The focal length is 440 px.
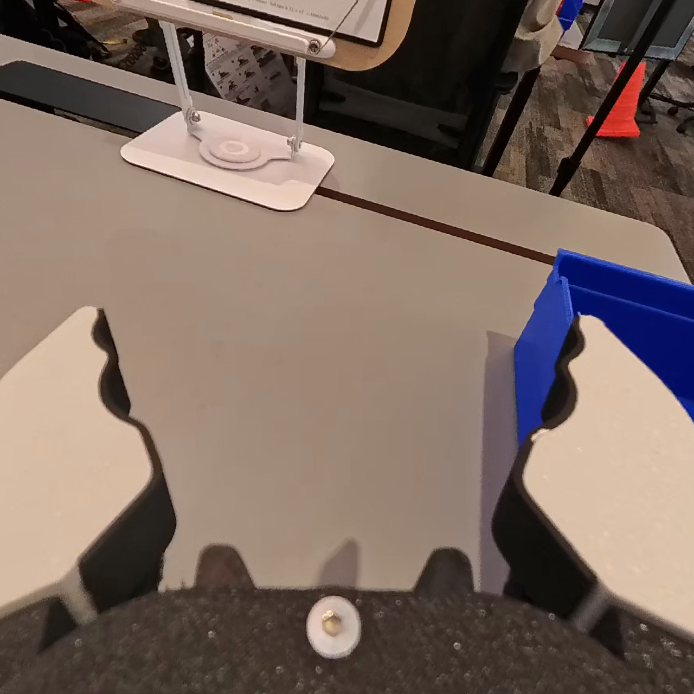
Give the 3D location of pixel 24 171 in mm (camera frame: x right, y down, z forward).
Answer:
(-335, -185, 436)

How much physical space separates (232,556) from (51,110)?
27.19 inches

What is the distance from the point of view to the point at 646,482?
2.89 inches

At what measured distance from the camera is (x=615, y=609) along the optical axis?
0.058 meters

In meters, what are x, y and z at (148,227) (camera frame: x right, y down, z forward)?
(-0.196, -0.119, 0.417)

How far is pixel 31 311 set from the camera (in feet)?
1.085

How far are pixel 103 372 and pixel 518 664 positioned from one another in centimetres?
8.6

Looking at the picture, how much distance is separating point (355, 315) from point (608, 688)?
0.353 meters

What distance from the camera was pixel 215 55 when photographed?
59.92 inches

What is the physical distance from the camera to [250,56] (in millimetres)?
1590

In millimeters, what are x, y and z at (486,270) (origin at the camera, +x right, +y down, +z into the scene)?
(150, -86, 474)

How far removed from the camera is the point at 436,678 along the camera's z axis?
0.156 ft

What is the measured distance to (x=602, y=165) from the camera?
263.4 centimetres

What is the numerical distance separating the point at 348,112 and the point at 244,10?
877mm

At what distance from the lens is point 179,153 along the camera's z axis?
506 mm

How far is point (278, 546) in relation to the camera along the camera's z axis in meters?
0.262
